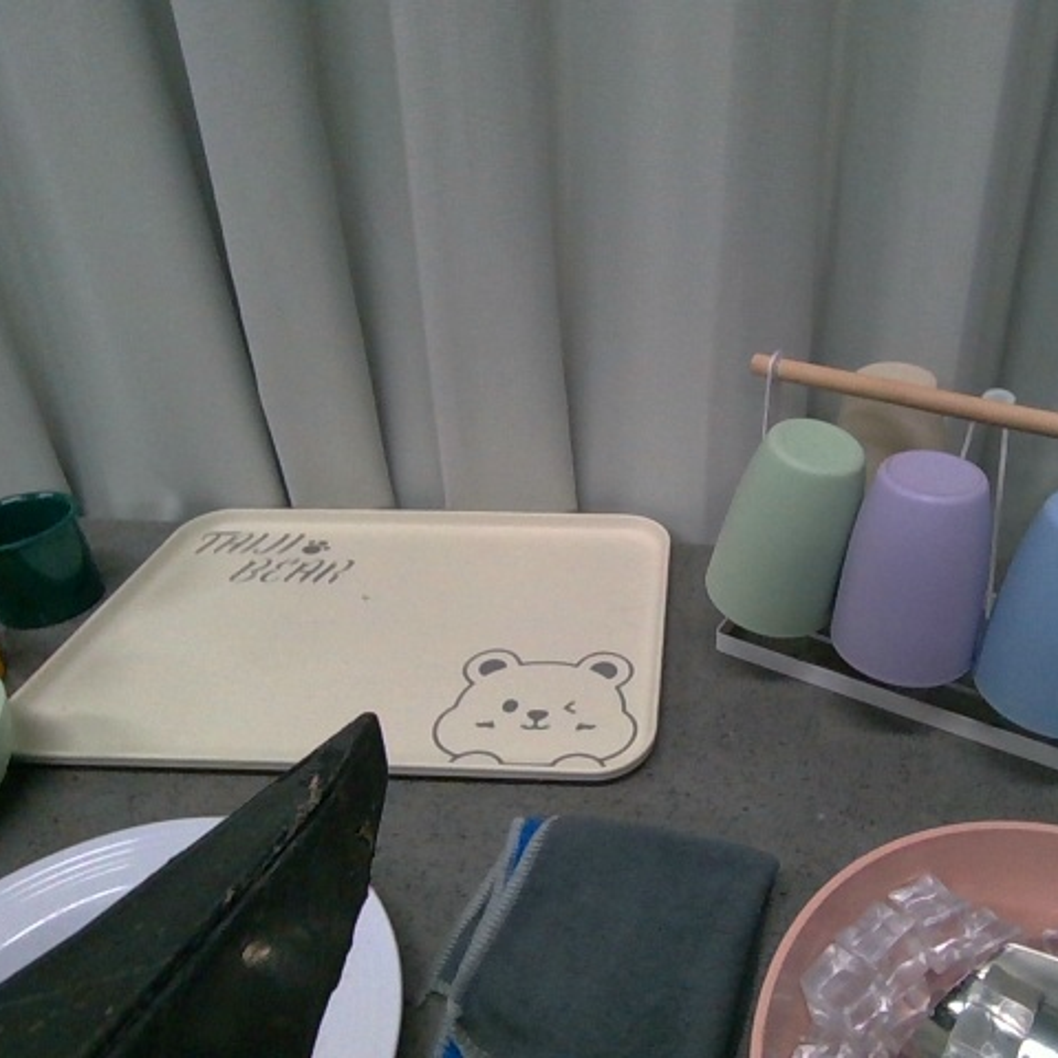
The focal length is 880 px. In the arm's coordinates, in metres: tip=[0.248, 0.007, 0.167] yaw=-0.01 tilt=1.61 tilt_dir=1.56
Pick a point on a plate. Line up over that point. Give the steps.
Plate: pixel (45, 902)
Going straight down, the gripper lands: below the image
Gap right in the image ≈ -0.296 m
Gap up in the image ≈ 0.195 m
Image right, in the arm's axes = (cos(yaw), sin(yaw)) = (cos(-0.01), sin(-0.01)) = (1.000, -0.010)
Image up, in the arm's axes = (-sin(yaw), cos(yaw)) = (0.010, 1.000)
Move = gap right × image right + gap up × image up = -0.296 × (1.000, -0.010) + 0.195 × (0.010, 1.000) = (-0.294, 0.198) m
Target = tip + move = (0.248, 0.007) + (-0.294, 0.198) = (-0.046, 0.205) m
Length of the move = √((-0.294)² + 0.198²) = 0.354 m
Already lined up (within 0.02 m)? 0.354 ≥ 0.02, so no
